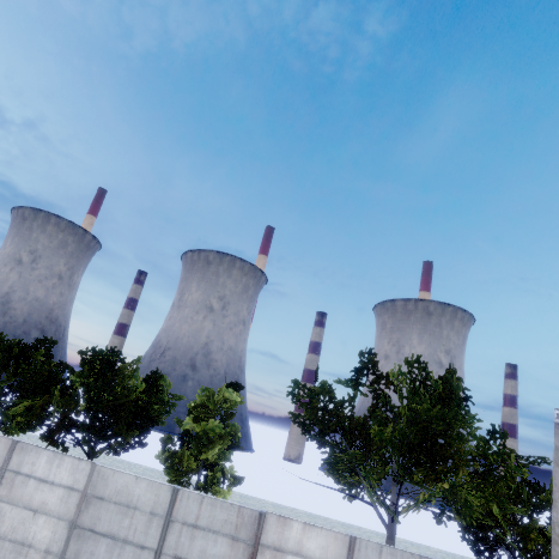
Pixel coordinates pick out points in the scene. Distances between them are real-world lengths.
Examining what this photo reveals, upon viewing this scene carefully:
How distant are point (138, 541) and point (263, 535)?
3957 millimetres

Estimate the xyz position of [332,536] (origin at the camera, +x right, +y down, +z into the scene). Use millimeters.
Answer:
(1604, 8197, 11931)

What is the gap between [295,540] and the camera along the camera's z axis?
38.7 ft

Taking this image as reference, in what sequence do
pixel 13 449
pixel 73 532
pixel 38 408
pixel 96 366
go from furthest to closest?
pixel 96 366 → pixel 38 408 → pixel 13 449 → pixel 73 532

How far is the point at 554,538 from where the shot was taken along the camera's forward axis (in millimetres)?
11284

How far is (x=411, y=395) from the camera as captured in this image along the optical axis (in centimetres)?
1719

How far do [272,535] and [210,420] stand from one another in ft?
20.9

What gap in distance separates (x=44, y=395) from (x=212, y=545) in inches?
411

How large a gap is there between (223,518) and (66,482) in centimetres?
532

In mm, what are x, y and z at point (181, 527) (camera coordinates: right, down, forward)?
(-3148, 7902, 11577)

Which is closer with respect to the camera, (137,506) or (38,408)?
(137,506)

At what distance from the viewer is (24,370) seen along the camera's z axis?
53.4 ft

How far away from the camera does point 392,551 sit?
11.9 m

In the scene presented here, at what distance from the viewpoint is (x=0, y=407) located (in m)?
15.7

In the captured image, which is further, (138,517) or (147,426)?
(147,426)

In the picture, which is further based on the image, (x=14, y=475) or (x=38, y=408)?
(x=38, y=408)

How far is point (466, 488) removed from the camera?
50.8 ft

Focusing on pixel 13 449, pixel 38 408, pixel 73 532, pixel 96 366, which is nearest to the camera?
pixel 73 532

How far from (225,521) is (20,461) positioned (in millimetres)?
7151

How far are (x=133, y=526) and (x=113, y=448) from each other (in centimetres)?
535

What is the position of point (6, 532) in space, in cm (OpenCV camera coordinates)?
(-874, 812, 1122)

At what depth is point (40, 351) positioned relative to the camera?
55.3 ft

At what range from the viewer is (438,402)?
16.0m
